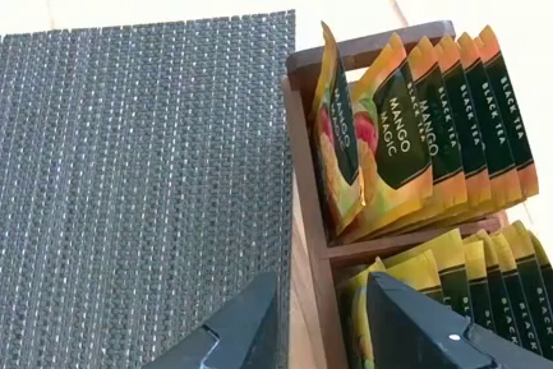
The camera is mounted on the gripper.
If the tea sachets seen at (428,124) were picked up and set down at the wooden tray seen at (318,270), it would have traveled across the image to the left.
The wooden tray seen at (318,270) is the target; the vertical direction the tea sachets seen at (428,124) needs to travel in the image is down.
